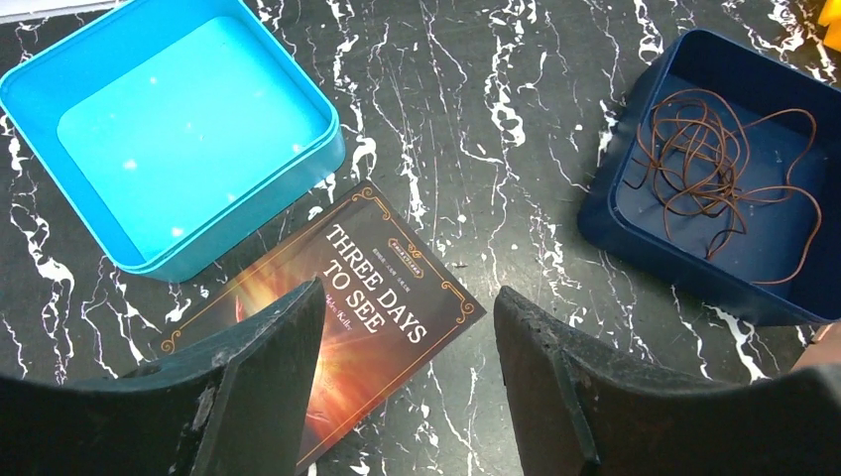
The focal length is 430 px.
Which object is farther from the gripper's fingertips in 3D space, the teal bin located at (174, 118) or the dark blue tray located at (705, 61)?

dark blue tray

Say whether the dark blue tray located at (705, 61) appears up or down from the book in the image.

up

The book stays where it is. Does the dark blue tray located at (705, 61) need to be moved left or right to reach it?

left

